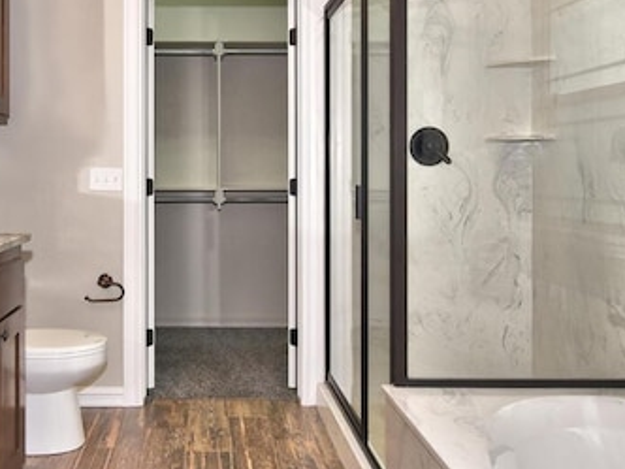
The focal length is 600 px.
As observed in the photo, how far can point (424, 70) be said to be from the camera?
7.76 ft

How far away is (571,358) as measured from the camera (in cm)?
255

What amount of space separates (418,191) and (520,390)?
2.43 ft

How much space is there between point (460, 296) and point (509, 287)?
27cm

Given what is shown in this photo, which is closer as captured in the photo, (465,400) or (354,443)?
(465,400)

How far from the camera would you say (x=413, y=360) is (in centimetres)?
215

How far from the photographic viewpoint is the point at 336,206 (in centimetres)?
286

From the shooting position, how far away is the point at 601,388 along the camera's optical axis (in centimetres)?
207

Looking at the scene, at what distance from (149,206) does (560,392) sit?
74.5 inches

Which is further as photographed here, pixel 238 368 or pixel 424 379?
pixel 238 368

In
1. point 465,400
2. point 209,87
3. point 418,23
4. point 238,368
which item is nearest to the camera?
point 465,400

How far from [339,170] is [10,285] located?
1.51 meters

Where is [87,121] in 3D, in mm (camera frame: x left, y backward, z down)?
(1099, -2744, -550)

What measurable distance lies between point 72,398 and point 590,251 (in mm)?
2149

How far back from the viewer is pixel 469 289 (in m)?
2.59

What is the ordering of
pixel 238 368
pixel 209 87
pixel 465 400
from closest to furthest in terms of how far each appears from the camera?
pixel 465 400 → pixel 238 368 → pixel 209 87

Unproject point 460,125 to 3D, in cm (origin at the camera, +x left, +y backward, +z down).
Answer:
(-58, -250, -45)

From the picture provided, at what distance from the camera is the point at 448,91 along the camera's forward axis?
2.47 m

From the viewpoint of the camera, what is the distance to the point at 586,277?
258cm

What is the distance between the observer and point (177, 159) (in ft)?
13.8

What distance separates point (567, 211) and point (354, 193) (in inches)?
33.1

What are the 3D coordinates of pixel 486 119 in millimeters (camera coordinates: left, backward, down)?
(-694, -2556, -480)

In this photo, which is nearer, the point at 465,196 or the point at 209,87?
the point at 465,196
